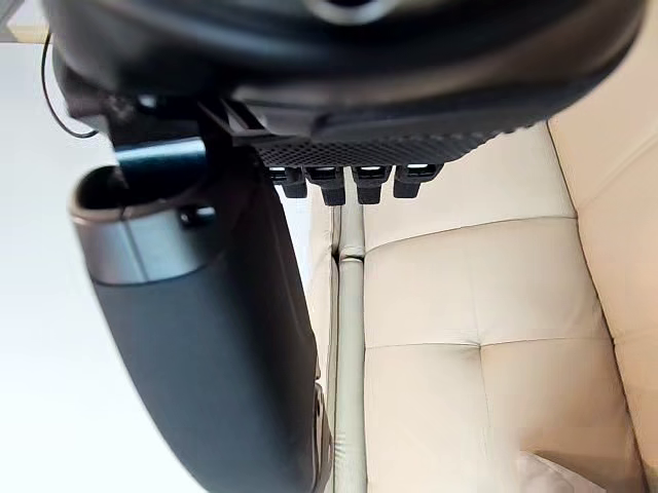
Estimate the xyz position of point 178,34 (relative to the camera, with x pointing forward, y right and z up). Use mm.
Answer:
(38, -19, 27)

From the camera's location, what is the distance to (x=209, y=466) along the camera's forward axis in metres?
0.070

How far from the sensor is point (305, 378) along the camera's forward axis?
2.90 inches

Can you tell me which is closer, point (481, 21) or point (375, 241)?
point (481, 21)

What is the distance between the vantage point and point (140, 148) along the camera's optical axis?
4.8 cm

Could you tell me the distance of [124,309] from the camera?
0.051 metres

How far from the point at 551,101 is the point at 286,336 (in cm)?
6.2

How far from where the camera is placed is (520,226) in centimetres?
54.2

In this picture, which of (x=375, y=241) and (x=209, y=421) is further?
(x=375, y=241)

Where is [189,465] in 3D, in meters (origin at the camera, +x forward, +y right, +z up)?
(0.070, -0.033, -0.049)

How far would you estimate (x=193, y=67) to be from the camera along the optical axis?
0.137 feet

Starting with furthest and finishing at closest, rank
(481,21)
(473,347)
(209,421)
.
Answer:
(473,347) > (209,421) > (481,21)

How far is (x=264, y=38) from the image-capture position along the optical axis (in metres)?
0.038

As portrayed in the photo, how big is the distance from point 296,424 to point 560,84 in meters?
0.080

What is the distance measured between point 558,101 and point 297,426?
0.079 m

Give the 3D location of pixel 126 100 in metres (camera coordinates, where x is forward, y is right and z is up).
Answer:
(0.047, -0.032, 0.023)

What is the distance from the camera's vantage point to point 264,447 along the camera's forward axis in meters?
0.067

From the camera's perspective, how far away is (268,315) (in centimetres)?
6.0

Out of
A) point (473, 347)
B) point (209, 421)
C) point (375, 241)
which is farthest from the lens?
point (375, 241)

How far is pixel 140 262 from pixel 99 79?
2.7 centimetres

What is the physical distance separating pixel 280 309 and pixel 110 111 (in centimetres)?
4.4

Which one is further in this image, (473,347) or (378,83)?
(473,347)
